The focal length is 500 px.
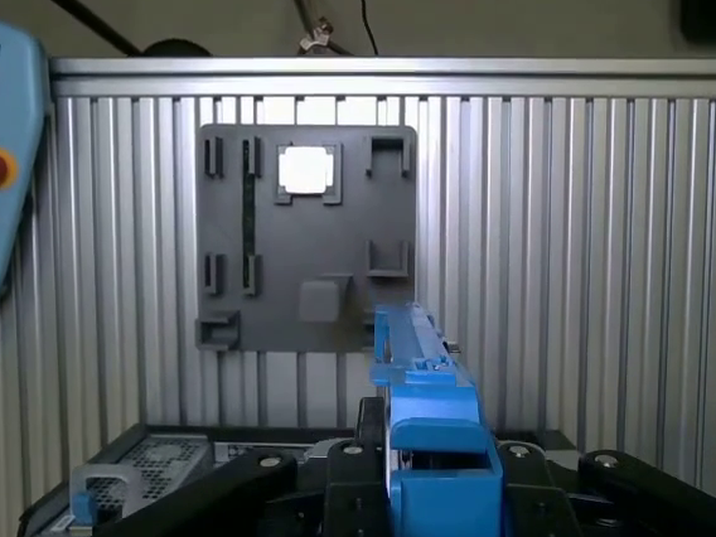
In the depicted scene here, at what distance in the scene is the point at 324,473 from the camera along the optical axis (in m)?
0.12

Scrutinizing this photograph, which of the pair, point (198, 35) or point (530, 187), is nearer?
point (530, 187)

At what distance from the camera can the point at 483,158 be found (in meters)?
0.48

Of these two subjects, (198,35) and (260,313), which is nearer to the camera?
(260,313)

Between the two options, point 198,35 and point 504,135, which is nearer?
point 504,135

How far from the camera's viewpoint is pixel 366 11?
1.26 m

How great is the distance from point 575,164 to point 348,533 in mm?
469

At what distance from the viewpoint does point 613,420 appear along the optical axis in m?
0.48

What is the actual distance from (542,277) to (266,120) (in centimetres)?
30.6

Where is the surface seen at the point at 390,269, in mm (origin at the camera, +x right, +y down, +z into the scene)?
(31, 1, 472)

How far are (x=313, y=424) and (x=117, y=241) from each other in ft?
0.85

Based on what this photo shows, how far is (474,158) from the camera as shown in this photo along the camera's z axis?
1.566 ft

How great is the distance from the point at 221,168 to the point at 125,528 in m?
0.42

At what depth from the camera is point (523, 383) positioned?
0.48m

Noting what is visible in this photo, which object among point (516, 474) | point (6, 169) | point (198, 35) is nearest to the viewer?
point (516, 474)

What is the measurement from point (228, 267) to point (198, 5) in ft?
3.57

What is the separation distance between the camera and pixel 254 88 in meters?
0.48

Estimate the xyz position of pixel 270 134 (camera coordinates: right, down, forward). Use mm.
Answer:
(-82, -127, 472)

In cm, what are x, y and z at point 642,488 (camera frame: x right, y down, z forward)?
(5.8, 4.5, 9.9)

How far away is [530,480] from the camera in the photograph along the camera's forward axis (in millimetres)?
102

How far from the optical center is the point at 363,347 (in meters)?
0.48

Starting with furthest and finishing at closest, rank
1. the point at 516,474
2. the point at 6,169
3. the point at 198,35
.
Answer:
the point at 198,35
the point at 6,169
the point at 516,474

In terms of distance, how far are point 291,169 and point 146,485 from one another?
0.29 m
